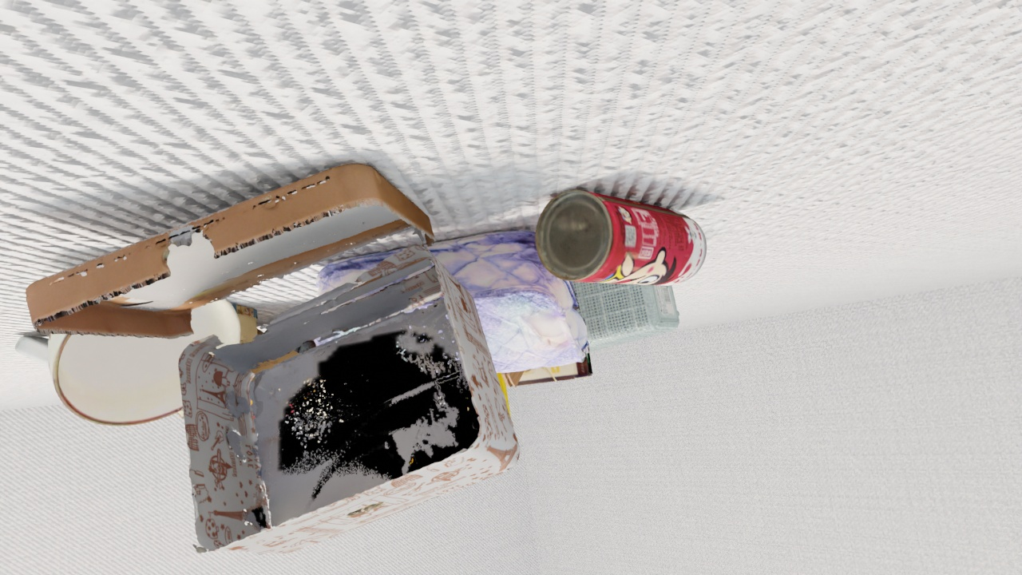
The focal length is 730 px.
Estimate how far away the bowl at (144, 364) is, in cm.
48.1
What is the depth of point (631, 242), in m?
0.443
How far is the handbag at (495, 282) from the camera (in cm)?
56.2
